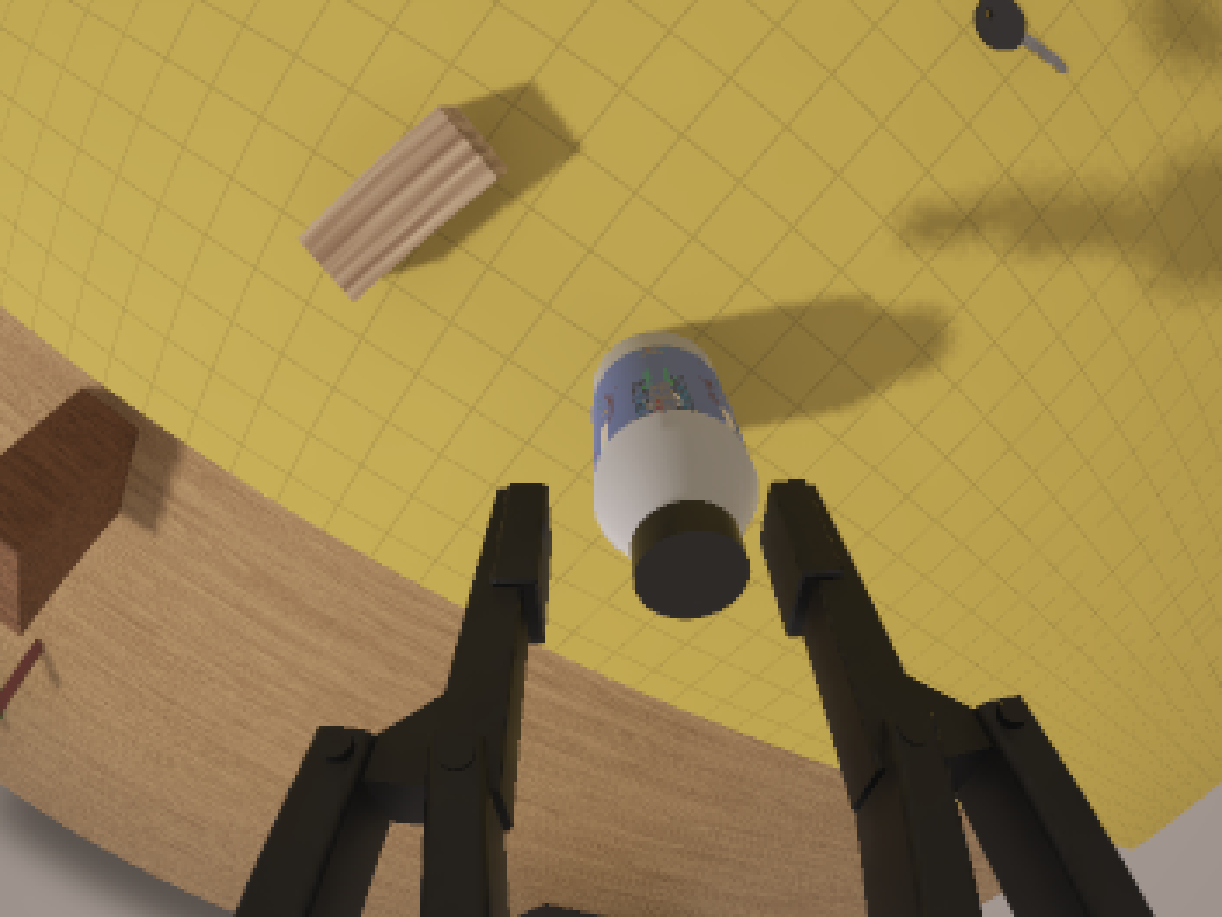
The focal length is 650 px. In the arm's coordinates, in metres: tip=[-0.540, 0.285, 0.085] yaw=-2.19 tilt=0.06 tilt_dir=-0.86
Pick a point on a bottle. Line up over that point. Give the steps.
Bottle: at (671, 474)
Where the gripper would land: (624, 293)
Error right in the picture ≈ 0.008 m
Error up in the picture ≈ -0.022 m
Picture right, in the arm's axes = (cos(yaw), sin(yaw)) = (cos(-2.19), sin(-2.19)) = (-0.580, -0.814)
Picture up, in the arm's axes = (-sin(yaw), cos(yaw)) = (0.814, -0.580)
Move = error right × picture right + error up × picture up = 0.008 × (-0.580, -0.814) + (-0.022) × (0.814, -0.580) = (-0.023, 0.006) m
Target = tip + move = (-0.540, 0.285) + (-0.023, 0.006) = (-0.563, 0.291) m
Length of the move = √((-0.023)² + 0.006²) = 0.024 m
Lined up before moving (within 0.02 m)? 0.024 ≥ 0.02, so no
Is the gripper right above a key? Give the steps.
Key: at (1008, 29)
Where the gripper would land: (624, 293)
Error right in the picture ≈ 0.144 m
Error up in the picture ≈ 0.115 m
Picture right, in the arm's axes = (cos(yaw), sin(yaw)) = (cos(-2.19), sin(-2.19)) = (-0.580, -0.814)
Picture up, in the arm's axes = (-sin(yaw), cos(yaw)) = (0.814, -0.580)
Move = error right × picture right + error up × picture up = 0.144 × (-0.580, -0.814) + 0.115 × (0.814, -0.580) = (0.010, -0.184) m
Target = tip + move = (-0.540, 0.285) + (0.010, -0.184) = (-0.530, 0.101) m
Length of the move = √(0.010² + (-0.184)²) = 0.184 m
Lined up (within 0.02 m)? 0.184 ≥ 0.02, so no
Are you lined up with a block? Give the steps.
Block: at (400, 199)
Where the gripper would land: (624, 293)
Error right in the picture ≈ -0.072 m
Error up in the picture ≈ 0.042 m
Picture right, in the arm's axes = (cos(yaw), sin(yaw)) = (cos(-2.19), sin(-2.19)) = (-0.580, -0.814)
Picture up, in the arm's axes = (-sin(yaw), cos(yaw)) = (0.814, -0.580)
Move = error right × picture right + error up × picture up = -0.072 × (-0.580, -0.814) + 0.042 × (0.814, -0.580) = (0.076, 0.034) m
Target = tip + move = (-0.540, 0.285) + (0.076, 0.034) = (-0.464, 0.319) m
Length of the move = √(0.076² + 0.034²) = 0.083 m
Lined up (within 0.02 m)? 0.083 ≥ 0.02, so no
